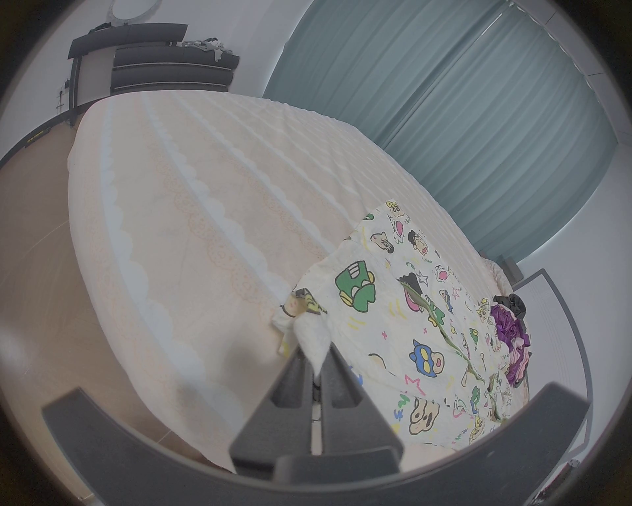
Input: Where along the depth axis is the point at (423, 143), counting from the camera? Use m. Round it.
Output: Approximately 1.11 metres.
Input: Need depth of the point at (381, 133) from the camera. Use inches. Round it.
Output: Approximately 49 inches.
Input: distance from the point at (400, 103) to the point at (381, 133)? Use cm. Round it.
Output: Approximately 31 centimetres.
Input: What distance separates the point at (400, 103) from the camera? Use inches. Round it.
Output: Approximately 41 inches.
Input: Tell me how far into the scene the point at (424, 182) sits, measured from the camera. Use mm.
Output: Approximately 1260 millimetres.
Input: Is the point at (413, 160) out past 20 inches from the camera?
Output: Yes.
